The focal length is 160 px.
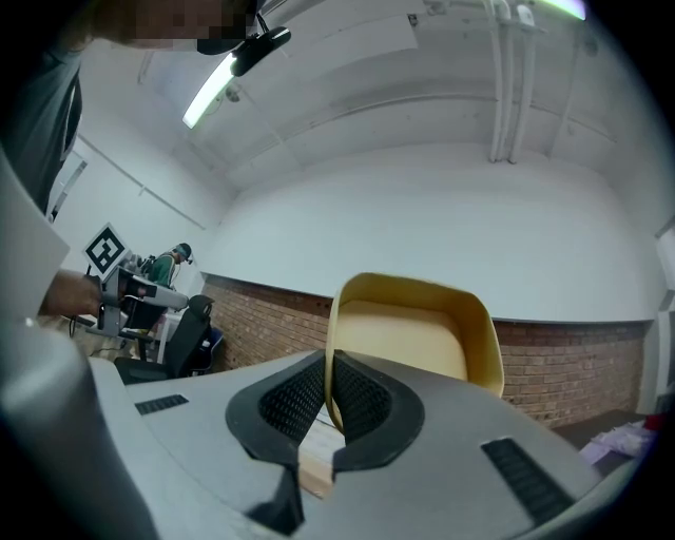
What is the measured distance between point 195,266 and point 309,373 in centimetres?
309.4

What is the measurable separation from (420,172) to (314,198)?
3.529ft

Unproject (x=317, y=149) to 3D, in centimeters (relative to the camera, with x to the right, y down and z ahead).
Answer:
(-22.1, -152.6, 174.1)

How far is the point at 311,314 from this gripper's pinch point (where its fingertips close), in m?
1.185

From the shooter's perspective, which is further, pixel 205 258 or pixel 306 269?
pixel 205 258

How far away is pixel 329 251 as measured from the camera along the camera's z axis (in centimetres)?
124.4

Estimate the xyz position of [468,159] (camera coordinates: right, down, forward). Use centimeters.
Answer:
(127.1, -104.5, 107.3)

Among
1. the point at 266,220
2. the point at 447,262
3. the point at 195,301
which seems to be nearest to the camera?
the point at 447,262

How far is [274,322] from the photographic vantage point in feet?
4.440

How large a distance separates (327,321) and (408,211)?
1.038 metres

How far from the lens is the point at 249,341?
138.3 centimetres

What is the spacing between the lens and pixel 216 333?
4.784 feet

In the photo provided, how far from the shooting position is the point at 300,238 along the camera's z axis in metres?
1.439

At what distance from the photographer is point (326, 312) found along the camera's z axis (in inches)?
47.04

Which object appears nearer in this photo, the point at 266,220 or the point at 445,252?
the point at 445,252

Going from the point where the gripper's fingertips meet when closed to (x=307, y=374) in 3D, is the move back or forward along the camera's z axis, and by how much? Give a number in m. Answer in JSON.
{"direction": "back", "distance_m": 0.022}

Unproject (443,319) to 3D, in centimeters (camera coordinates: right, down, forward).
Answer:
(12.0, 5.5, 15.3)

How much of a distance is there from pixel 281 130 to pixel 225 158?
1.253 metres

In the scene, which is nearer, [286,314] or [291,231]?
[286,314]

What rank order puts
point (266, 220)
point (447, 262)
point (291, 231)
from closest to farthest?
point (447, 262) < point (291, 231) < point (266, 220)

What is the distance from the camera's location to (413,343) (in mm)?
143

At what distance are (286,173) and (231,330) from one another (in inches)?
90.95

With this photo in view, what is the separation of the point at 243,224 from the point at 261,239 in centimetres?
69.4

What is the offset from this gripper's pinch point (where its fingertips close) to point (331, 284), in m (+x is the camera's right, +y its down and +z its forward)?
(-0.019, 0.053, 1.010)

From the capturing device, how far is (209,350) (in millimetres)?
1256

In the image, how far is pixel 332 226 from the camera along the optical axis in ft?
4.400

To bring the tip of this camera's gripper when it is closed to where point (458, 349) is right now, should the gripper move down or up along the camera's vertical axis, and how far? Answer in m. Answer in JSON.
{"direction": "down", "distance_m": 0.038}
